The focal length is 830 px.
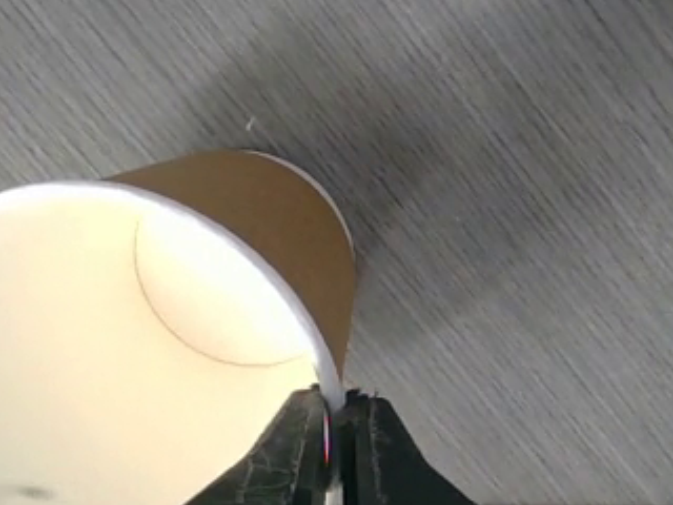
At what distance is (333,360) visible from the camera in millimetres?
139

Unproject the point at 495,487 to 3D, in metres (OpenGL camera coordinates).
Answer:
(0.047, -0.069, -0.238)

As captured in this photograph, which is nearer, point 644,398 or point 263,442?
point 263,442

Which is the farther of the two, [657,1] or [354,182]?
[354,182]

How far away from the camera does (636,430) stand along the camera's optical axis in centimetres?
22.0

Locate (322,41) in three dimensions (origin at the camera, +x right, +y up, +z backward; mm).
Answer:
(-3, 52, -210)

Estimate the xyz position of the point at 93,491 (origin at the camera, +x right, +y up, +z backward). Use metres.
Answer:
(-0.054, -0.053, -0.180)

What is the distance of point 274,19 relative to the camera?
0.695ft

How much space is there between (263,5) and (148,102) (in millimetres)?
43

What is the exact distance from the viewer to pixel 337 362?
0.506 feet

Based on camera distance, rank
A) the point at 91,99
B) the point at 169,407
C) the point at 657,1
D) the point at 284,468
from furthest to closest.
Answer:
the point at 91,99 → the point at 169,407 → the point at 657,1 → the point at 284,468

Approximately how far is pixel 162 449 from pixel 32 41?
118 mm

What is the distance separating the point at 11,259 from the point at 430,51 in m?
0.108

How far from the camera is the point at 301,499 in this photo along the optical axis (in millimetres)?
98

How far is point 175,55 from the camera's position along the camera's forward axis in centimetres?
22.2

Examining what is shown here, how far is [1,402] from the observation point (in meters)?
0.174

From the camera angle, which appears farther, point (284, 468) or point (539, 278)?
point (539, 278)

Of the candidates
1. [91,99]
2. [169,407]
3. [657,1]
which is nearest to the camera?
[657,1]

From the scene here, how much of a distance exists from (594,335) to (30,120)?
16.9 centimetres

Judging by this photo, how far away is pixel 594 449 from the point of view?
8.88 inches

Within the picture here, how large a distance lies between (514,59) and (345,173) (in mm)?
51

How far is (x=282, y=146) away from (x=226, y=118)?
0.017 m

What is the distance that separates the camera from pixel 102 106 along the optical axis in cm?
23.3
